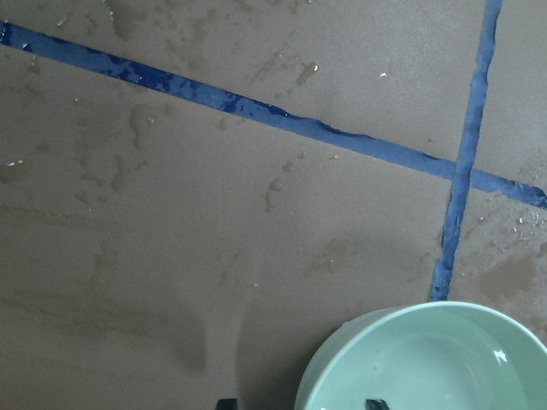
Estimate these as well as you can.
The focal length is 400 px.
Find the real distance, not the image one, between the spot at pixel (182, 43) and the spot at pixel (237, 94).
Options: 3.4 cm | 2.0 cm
3.4 cm
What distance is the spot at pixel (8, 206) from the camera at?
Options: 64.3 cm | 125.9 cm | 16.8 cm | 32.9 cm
16.8 cm
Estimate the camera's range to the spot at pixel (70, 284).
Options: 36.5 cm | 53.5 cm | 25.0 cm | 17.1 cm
17.1 cm
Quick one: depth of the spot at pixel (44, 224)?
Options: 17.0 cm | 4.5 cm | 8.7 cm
17.0 cm
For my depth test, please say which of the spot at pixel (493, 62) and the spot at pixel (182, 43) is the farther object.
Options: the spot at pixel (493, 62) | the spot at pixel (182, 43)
the spot at pixel (493, 62)
